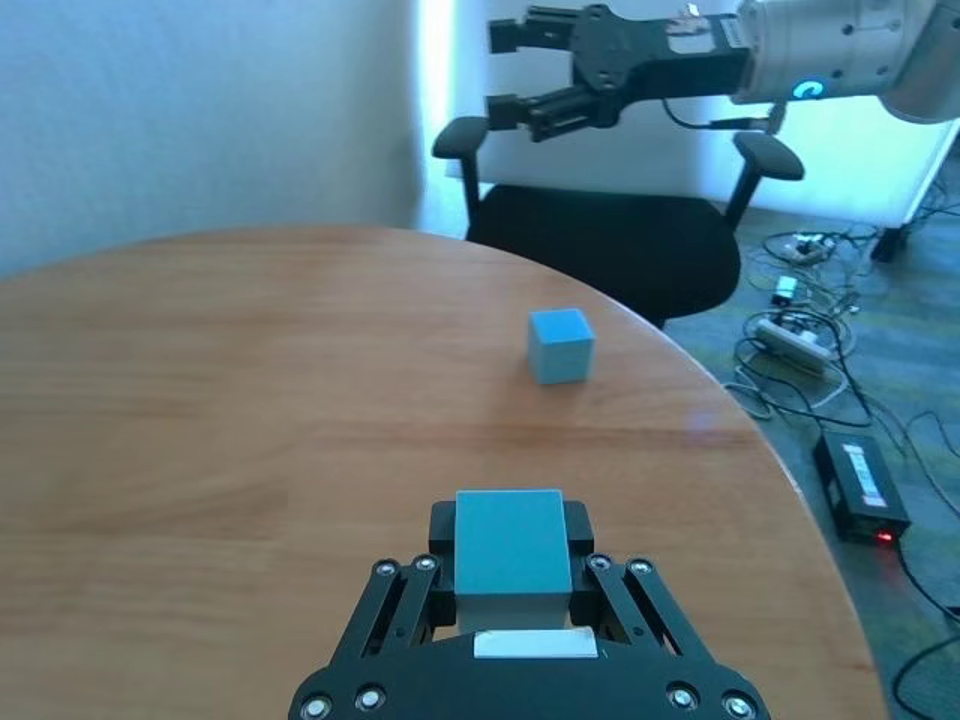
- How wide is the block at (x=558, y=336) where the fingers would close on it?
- 36 mm
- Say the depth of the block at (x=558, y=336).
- 322 mm
